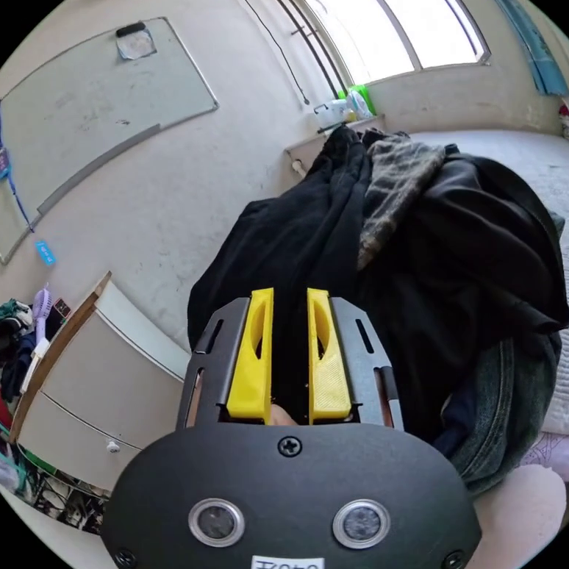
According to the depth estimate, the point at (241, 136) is 0.994 m from the camera.
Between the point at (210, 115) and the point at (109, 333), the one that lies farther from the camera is the point at (210, 115).
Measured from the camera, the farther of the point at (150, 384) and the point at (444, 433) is the point at (150, 384).
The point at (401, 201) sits 0.190 m from the camera.
